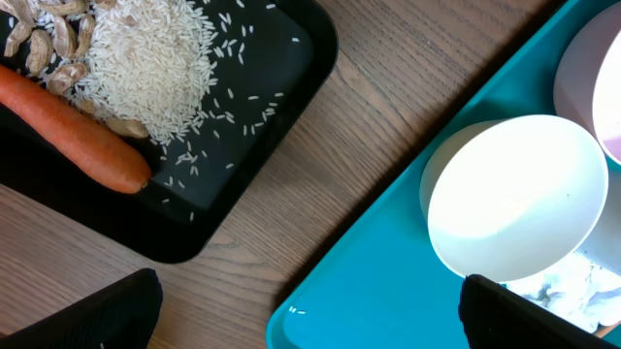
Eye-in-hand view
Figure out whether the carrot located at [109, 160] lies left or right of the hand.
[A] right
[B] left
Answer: [B]
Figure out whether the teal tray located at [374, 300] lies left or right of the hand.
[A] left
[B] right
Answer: [B]
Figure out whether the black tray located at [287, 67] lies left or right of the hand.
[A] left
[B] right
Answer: [A]
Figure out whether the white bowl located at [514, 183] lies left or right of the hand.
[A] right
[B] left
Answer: [A]
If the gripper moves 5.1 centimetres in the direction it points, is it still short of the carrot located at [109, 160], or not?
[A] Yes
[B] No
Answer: [A]
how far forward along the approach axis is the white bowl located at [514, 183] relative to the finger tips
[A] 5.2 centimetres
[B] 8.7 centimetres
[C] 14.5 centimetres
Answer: [C]
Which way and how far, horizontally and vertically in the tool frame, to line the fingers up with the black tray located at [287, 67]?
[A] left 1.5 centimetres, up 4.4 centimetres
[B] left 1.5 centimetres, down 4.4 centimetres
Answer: [A]
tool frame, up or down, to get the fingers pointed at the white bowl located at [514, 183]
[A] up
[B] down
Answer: [B]
